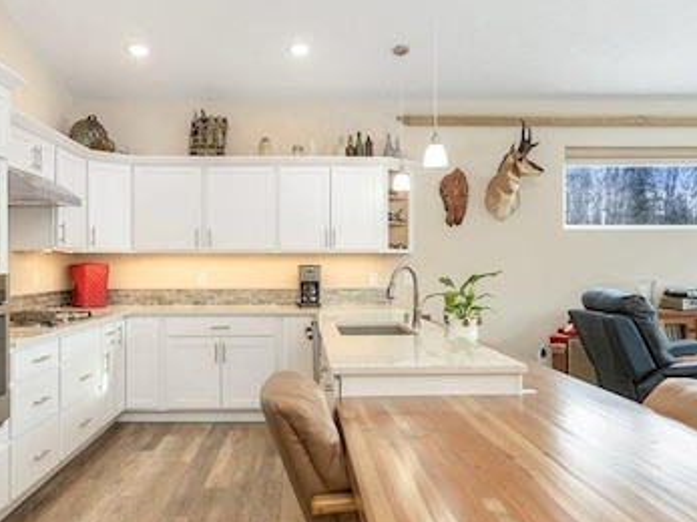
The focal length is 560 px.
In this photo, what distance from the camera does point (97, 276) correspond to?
465 centimetres

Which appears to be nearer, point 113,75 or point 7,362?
point 7,362

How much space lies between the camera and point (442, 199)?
526 cm

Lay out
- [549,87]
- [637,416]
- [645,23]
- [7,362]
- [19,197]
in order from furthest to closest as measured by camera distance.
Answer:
[549,87]
[645,23]
[19,197]
[7,362]
[637,416]

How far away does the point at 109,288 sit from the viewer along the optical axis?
196 inches

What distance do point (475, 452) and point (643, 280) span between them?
4661mm

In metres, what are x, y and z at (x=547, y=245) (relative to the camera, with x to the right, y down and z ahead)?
(1.83, -0.15, 5.37)

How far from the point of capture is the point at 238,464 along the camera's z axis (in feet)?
11.8

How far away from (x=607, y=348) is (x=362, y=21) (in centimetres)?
286

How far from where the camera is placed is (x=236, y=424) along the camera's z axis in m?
4.50

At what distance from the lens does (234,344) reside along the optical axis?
14.7ft

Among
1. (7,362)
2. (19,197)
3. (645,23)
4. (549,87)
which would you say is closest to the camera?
(7,362)

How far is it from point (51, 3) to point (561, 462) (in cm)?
417

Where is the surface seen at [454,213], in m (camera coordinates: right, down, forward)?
(0.96, -0.44, 5.24)

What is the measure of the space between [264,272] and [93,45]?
2340 mm

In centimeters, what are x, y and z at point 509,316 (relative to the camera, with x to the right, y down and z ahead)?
(147, 51, 534)

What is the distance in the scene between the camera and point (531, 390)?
216cm

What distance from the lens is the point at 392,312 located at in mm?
4433

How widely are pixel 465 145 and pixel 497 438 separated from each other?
13.6 feet

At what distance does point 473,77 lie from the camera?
16.1ft

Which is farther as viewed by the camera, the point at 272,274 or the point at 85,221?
the point at 272,274

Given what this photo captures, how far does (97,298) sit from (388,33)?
10.5ft
